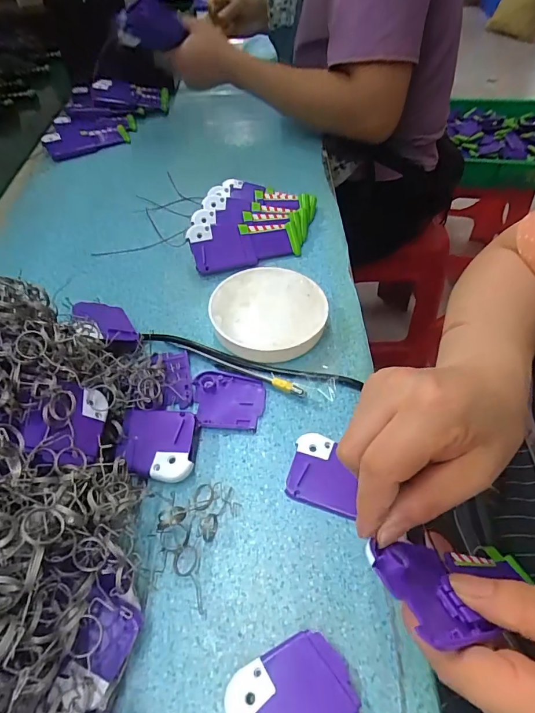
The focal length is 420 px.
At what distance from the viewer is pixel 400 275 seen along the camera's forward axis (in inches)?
35.85

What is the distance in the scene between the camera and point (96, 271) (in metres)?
0.45

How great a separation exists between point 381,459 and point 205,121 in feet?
2.26

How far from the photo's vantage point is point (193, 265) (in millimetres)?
453

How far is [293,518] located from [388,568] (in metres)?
0.10

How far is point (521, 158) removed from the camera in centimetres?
105.6

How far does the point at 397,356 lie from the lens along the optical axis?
1.04 meters

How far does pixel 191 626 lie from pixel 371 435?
16.6cm

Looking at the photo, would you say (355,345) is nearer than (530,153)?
Yes

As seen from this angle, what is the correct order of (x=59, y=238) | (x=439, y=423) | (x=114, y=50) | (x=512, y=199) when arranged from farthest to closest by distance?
(x=512, y=199) → (x=114, y=50) → (x=59, y=238) → (x=439, y=423)

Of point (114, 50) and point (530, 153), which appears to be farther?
point (530, 153)

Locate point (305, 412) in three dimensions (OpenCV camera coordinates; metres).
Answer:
(0.031, 0.046, 0.341)

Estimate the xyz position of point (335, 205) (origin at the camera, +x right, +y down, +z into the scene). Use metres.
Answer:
(0.088, -0.194, 0.535)

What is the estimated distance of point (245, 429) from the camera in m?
0.33

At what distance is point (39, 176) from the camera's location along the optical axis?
58.7 centimetres

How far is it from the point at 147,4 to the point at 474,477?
67.0cm

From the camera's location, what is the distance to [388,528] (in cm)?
19.9

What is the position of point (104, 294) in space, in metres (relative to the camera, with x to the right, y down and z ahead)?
(-0.166, -0.063, 0.424)

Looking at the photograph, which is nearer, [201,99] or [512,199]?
[201,99]

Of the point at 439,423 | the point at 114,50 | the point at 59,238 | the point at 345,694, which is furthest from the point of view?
the point at 114,50

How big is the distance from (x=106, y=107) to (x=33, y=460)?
618mm

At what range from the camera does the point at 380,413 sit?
0.21 m

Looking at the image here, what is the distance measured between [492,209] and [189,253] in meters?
1.33
